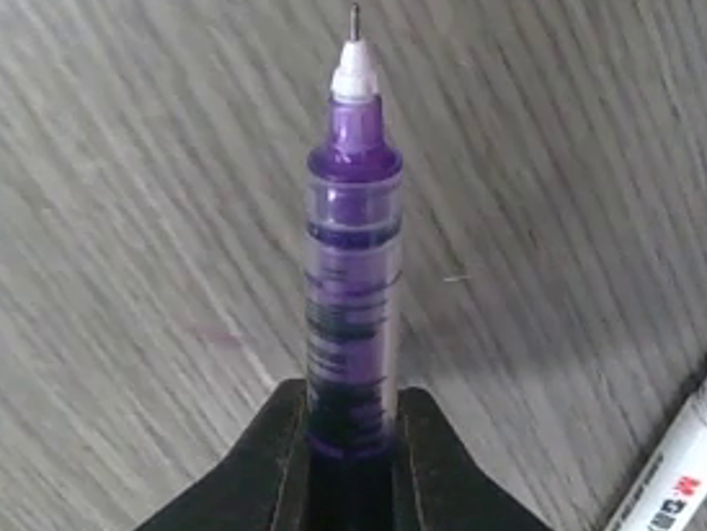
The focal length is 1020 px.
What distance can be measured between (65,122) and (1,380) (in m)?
0.051

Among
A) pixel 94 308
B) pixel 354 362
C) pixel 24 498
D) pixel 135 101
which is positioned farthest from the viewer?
pixel 24 498

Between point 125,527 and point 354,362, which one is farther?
point 125,527

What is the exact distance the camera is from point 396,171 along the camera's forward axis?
10.3 centimetres

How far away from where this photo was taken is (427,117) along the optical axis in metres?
0.133

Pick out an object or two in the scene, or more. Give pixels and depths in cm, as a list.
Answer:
- purple pen (352, 204): 10.2 cm

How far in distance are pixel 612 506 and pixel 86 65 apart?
110 mm

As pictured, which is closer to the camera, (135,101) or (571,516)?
(135,101)

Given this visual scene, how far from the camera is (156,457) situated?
17.4 cm

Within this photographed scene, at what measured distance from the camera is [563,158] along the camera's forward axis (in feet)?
0.442

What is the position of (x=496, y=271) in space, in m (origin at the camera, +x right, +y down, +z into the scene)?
(0.021, 0.001, 0.146)

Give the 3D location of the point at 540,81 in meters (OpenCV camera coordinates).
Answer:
(0.024, -0.023, 0.129)

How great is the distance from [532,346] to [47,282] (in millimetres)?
74

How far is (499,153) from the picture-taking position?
0.443 feet

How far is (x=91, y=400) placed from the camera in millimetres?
168

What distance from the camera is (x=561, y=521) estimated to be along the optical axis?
0.174 meters

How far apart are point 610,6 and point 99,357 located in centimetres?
9.4

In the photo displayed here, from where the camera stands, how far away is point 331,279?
107 millimetres
